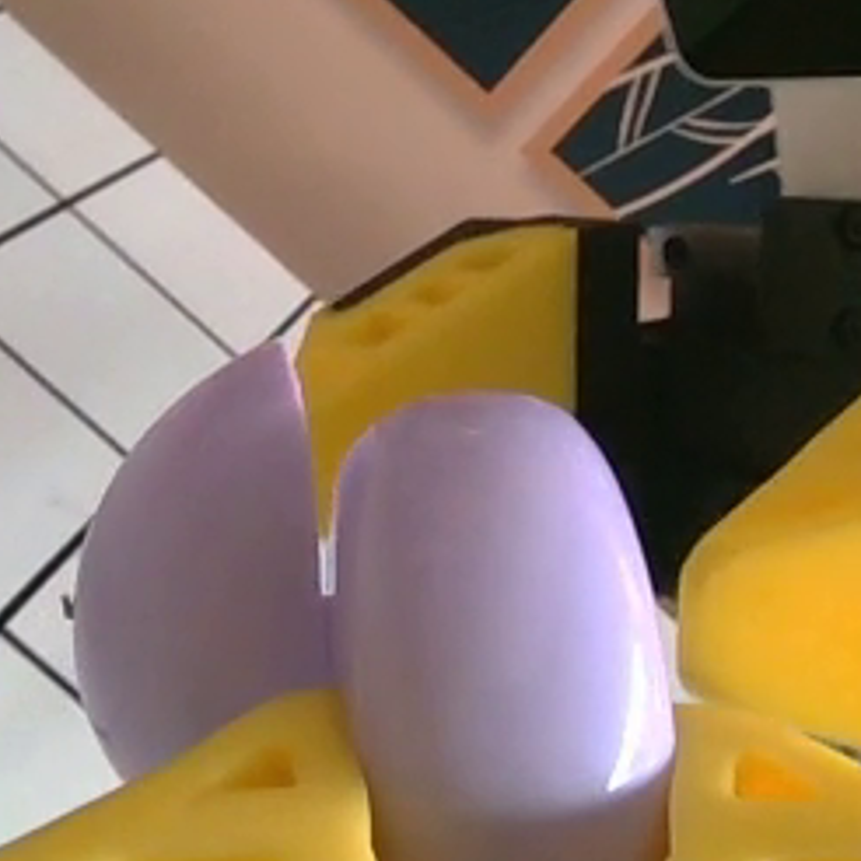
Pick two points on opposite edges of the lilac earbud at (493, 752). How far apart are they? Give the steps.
Real size ≈ 1.8 cm
Edge pixels: (365, 767), (671, 733)
Apparent size = sqrt((671 - 365)^2 + (767 - 733)^2) = 308 px
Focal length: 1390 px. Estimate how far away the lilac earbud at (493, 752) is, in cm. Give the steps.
Distance = focal length * real size / apparent size = 1390 * 1.8 / 308 = 8.1 cm
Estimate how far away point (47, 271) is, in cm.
53.0
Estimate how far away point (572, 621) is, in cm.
8.0
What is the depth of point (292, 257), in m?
0.742
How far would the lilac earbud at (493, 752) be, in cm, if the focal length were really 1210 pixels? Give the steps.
Distance = focal length * real size / apparent size = 1210 * 1.8 / 308 = 7.1 cm
